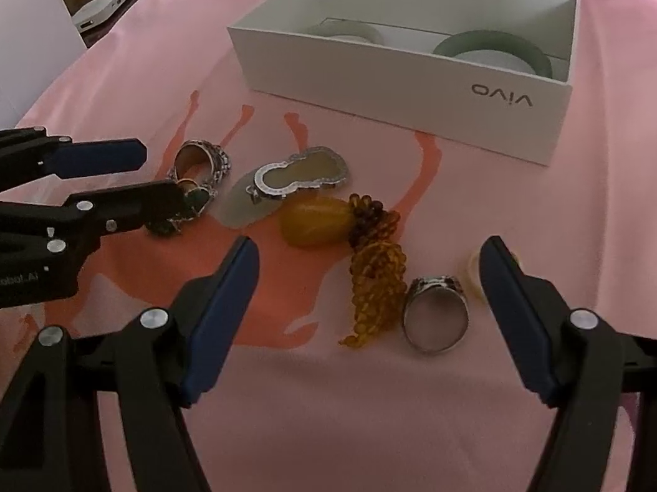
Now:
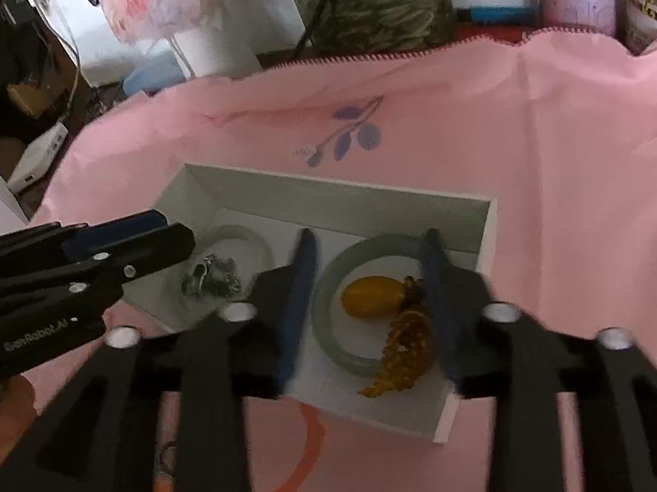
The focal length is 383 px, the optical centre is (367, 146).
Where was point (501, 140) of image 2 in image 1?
hidden
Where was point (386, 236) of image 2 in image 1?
[488, 32]
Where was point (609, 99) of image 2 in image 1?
[643, 6]
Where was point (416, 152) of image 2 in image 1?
hidden
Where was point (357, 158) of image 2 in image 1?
hidden
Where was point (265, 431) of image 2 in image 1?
[377, 159]
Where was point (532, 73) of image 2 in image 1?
out of view
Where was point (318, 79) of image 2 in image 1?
out of view
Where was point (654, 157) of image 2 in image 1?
out of view
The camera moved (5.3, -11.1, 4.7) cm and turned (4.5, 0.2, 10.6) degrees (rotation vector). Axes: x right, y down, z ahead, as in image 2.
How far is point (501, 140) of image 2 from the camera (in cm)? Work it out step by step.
In image 1: hidden, so can't triangulate
Estimated depth ≈ 21.9 cm
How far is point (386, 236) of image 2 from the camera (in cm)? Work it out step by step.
In image 1: (488, 32)
Lens distortion: too large to triangulate
Estimated depth ≈ 18.4 cm
